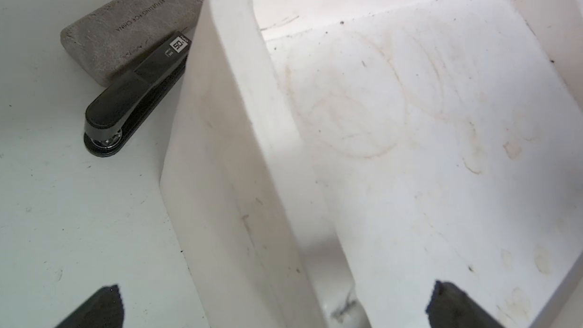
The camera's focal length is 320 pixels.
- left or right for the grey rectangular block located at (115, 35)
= left
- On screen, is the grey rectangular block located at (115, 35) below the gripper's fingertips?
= no
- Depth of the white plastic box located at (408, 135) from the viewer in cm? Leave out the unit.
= 15.6
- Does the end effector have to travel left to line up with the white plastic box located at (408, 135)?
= no
